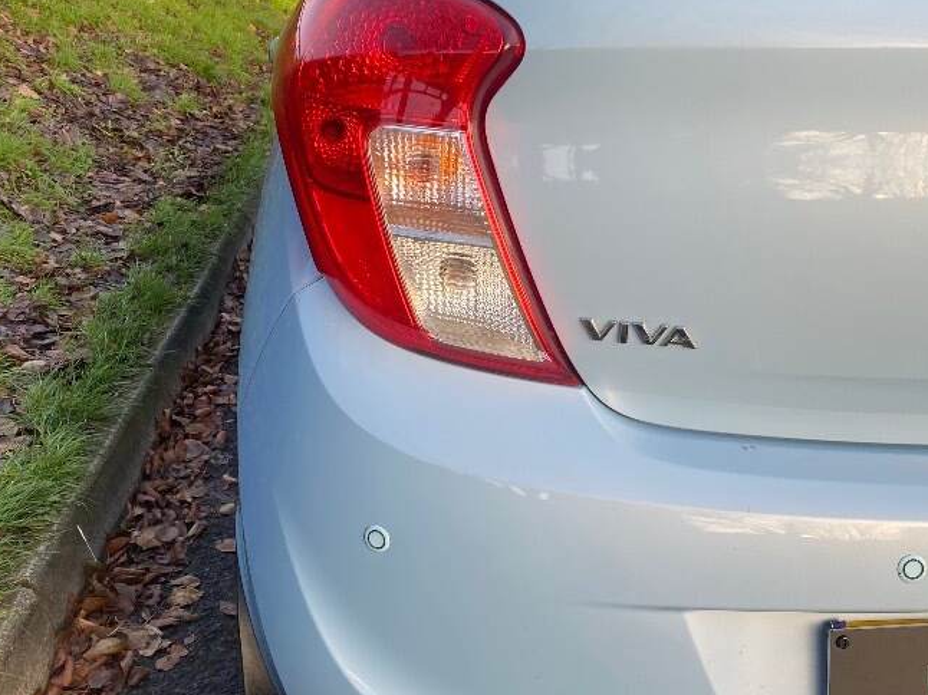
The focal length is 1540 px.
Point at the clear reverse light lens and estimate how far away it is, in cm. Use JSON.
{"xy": [447, 243], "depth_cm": 121.0}
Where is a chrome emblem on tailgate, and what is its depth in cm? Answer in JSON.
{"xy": [639, 335], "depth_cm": 120.1}
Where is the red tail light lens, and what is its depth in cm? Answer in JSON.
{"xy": [410, 164], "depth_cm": 120.6}
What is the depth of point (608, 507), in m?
1.171
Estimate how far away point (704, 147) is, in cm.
115.1
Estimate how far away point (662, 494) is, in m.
1.176
